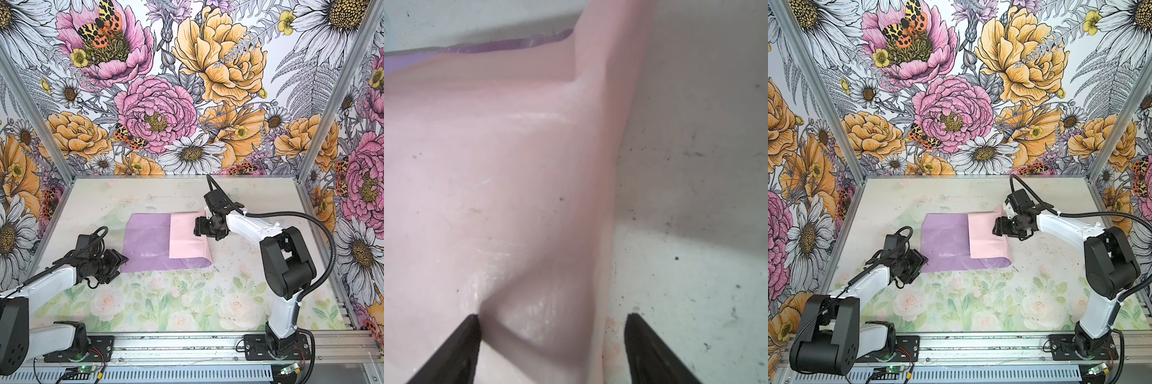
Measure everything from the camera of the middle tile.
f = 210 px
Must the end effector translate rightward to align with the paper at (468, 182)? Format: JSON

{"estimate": false}

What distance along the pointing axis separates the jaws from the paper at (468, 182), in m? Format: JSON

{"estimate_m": 0.02}

